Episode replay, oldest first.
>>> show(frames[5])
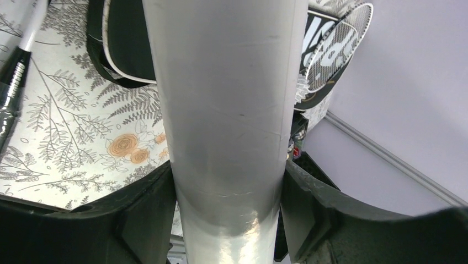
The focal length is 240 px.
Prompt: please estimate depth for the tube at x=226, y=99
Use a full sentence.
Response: The scene depth at the tube at x=226, y=99 is 3.1 in.

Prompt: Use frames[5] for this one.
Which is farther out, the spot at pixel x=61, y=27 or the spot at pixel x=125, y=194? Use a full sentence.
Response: When the spot at pixel x=61, y=27 and the spot at pixel x=125, y=194 are compared by camera distance, the farther is the spot at pixel x=61, y=27.

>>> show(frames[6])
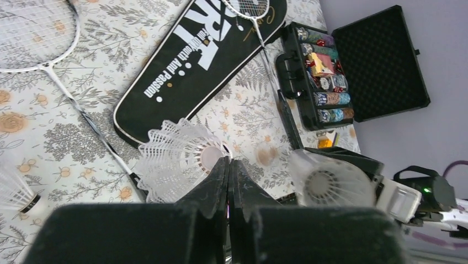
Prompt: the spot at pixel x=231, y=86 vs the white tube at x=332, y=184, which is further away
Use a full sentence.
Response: In terms of distance to the camera, between the spot at pixel x=231, y=86 and the white tube at x=332, y=184 the larger belongs to the spot at pixel x=231, y=86.

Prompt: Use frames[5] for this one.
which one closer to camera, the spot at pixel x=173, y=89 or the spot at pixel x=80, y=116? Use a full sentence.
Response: Of the spot at pixel x=80, y=116 and the spot at pixel x=173, y=89, the one nearer the lens is the spot at pixel x=173, y=89.

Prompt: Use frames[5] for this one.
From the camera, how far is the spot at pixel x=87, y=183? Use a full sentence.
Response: The estimated depth of the spot at pixel x=87, y=183 from the camera is 12.3 in.

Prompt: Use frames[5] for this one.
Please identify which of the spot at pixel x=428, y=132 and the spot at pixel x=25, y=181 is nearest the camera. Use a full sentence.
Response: The spot at pixel x=428, y=132 and the spot at pixel x=25, y=181 differ in depth, and the closer of them is the spot at pixel x=25, y=181.

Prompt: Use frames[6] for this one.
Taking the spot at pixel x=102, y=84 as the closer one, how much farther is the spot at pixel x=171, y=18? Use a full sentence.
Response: The spot at pixel x=171, y=18 is farther from the camera than the spot at pixel x=102, y=84 by 4.3 in.

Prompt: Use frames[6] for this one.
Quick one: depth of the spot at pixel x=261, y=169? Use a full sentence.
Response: The spot at pixel x=261, y=169 is at a depth of 22.8 in.

